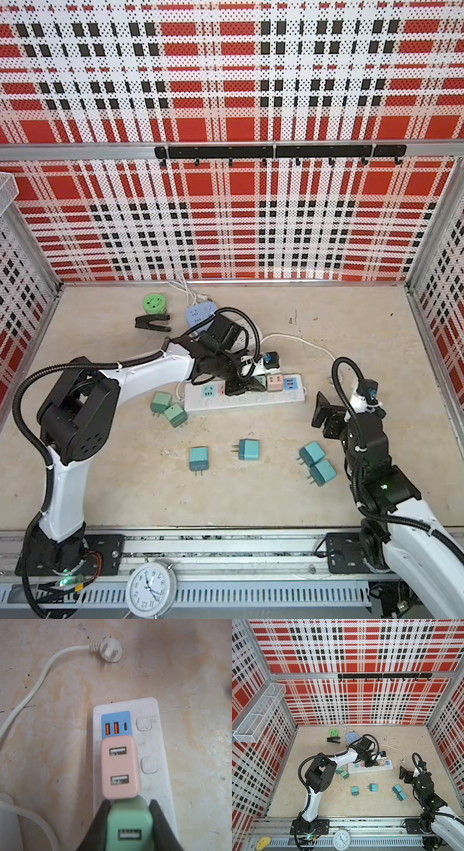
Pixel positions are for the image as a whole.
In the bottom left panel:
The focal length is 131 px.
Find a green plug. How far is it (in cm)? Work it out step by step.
Position in the image: (129, 828)
Endpoints: (106, 823), (153, 823)
Span in the image = 153 - 106 = 47 px
Physical span: about 2.5 cm
Distance = focal length * physical span / span in the image = 131 * 2.5 / 47 = 7.0 cm
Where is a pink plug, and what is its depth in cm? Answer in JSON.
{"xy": [119, 766], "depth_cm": 8.8}
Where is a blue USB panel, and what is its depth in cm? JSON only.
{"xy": [115, 723], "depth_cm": 14.7}
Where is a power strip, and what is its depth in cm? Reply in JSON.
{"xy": [150, 743], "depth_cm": 13.7}
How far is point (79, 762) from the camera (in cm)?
17.1
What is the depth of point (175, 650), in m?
0.199
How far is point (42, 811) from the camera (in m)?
0.161
